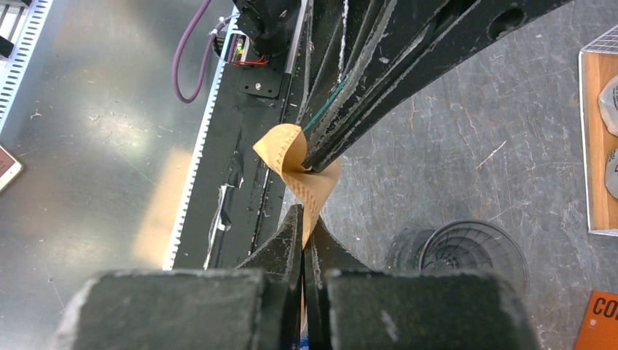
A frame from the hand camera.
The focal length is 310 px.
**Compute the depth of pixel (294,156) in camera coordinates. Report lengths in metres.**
Approximately 0.116 m.

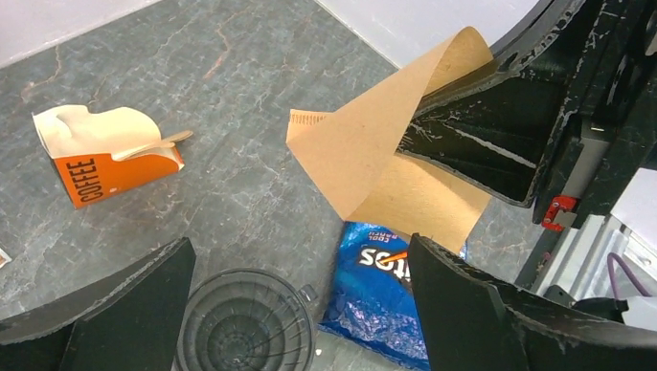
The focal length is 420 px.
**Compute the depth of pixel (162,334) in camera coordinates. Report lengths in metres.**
Approximately 0.113 m.

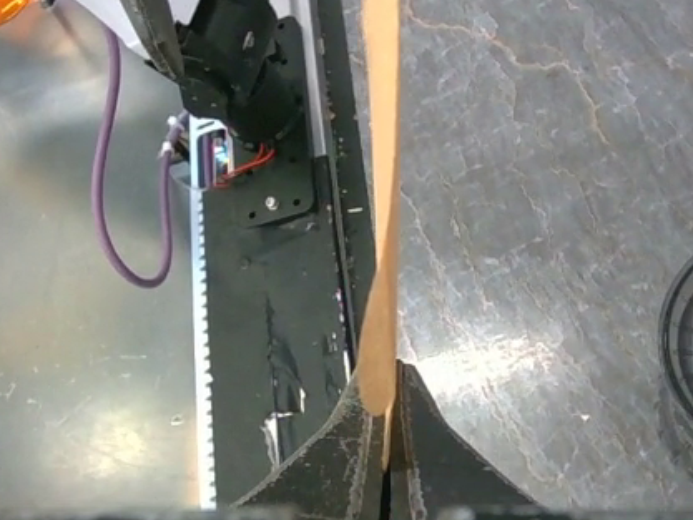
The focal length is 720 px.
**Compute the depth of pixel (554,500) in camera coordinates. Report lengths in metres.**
Approximately 0.437 m.

